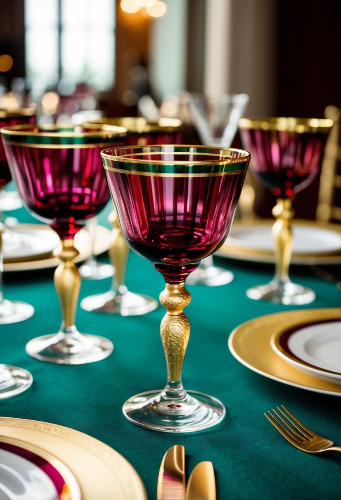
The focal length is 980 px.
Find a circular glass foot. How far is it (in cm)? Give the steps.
Position in the image: (174, 411)
Opposite edges: (122, 409), (224, 413)
Apparent span = √((224 − 122)² + (413 − 409)²) = 102 px
Real span ≈ 6.3 cm
Depth = focal length × real span / apparent span = 980 × 6.3 / 102 = 60.5 cm
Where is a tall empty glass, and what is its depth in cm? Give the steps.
Position in the image: (218, 135)
Opposite edges: (209, 285), (218, 94)
Apparent span = √((218 − 209)² + (285 − 94)²) = 191 px
Real span ≈ 21.3 cm
Depth = focal length × real span / apparent span = 980 × 21.3 / 191 = 109.3 cm
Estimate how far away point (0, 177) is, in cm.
80.1
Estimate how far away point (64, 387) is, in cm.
64.1
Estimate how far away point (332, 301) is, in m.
0.84
